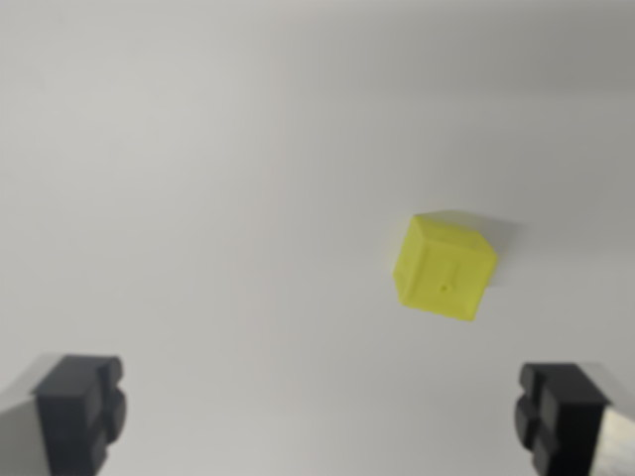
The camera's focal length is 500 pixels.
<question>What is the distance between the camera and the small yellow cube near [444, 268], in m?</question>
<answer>That's 0.352m.</answer>
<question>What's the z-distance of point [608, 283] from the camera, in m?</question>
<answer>Its depth is about 0.413m.</answer>
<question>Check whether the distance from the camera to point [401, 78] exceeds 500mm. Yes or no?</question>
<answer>no</answer>
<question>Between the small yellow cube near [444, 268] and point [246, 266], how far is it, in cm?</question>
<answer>Straight line: 15.9cm.</answer>
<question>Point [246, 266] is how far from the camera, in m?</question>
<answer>Close to 0.409m.</answer>
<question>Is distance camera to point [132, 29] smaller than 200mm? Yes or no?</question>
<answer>no</answer>
